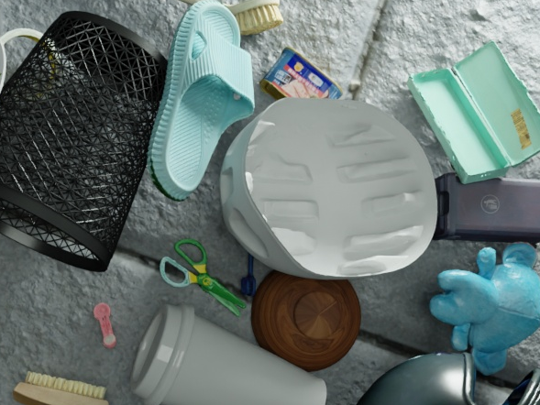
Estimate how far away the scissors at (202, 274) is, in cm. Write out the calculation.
Edges: (159, 264), (246, 304)
True span parallel to the image plane ≈ 12.3 cm
Apparent span = √((246 - 159)² + (304 - 264)²) = 96 px
Focal length ≈ 840 px
Depth = focal length × true span / apparent span = 840 × 12.3 / 96 = 107.6 cm
